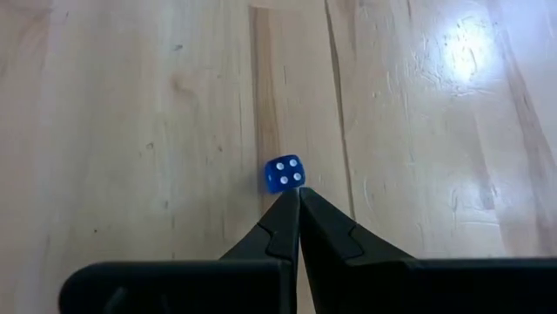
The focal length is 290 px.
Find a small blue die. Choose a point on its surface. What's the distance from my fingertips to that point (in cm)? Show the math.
Where the fingertips would meet: pixel (304, 204), depth ≈ 10.9 cm
Small blue die: pixel (285, 174), depth ≈ 12.0 cm
Ahead = object depth - fingertip depth = 12.0 - 10.9 = 1.1 cm
Right of the fingertips ≈ -0.7 cm
Down from the fingertips ≈ -1.1 cm
Straight-line distance = √(ahead² + right² + down²) = √(1.1² + (-0.7)² + (-1.1)²) = 1.7 cm
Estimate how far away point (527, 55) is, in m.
0.189
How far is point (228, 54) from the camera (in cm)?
13.8
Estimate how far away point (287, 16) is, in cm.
15.1
